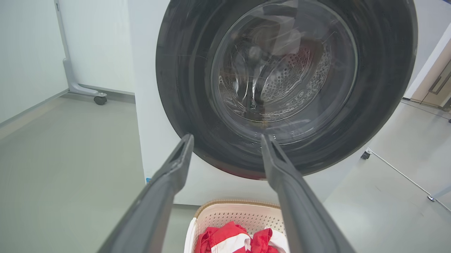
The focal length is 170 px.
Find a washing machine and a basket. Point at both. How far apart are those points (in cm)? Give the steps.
Washing machine: pixel (287, 69), depth ≈ 37.4 cm
Basket: pixel (255, 214), depth ≈ 52.3 cm
Offset in the image plane ≈ 39.2 cm
Depth offset = 52.3 - 37.4 = 14.9 cm
Total distance = sqrt(offset in the image plane^2 + depth offset^2) = sqrt(39.2^2 + 14.9^2) = 41.9 cm
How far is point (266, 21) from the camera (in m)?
0.298
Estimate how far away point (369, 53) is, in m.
0.310
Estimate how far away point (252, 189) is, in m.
0.548
